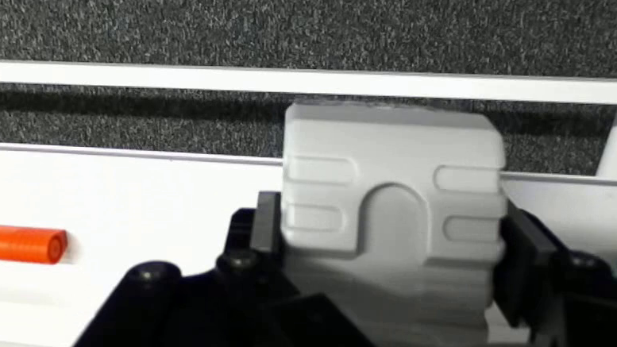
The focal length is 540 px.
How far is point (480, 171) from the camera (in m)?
0.15
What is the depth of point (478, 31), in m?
0.80
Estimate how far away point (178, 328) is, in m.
0.12
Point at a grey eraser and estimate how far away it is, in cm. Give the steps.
Position in the image: (394, 221)
Opposite edges: (282, 220), (498, 232)
Span in the image = √((498 - 282)² + (232 - 220)²) = 216 px
Physical span ≈ 6.0 cm
Distance from the camera = focal length × physical span / span in the image = 540 × 6.0 / 216 = 15.0 cm
